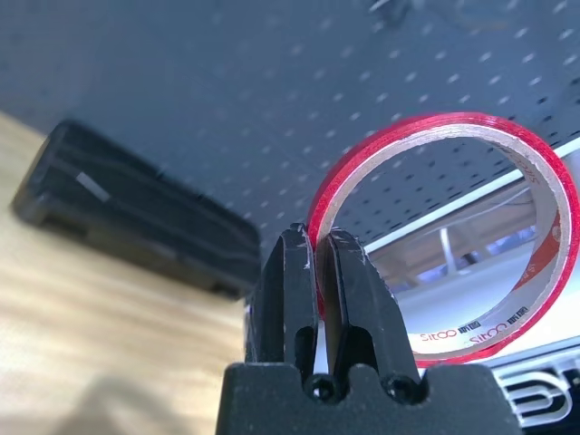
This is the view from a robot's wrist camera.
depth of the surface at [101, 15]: 21.8 cm
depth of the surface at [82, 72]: 24.2 cm
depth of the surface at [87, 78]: 24.6 cm
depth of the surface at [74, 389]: 20.9 cm
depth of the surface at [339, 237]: 11.6 cm
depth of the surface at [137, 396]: 23.4 cm
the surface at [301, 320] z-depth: 8.1 cm
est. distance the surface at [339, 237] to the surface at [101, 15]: 20.8 cm
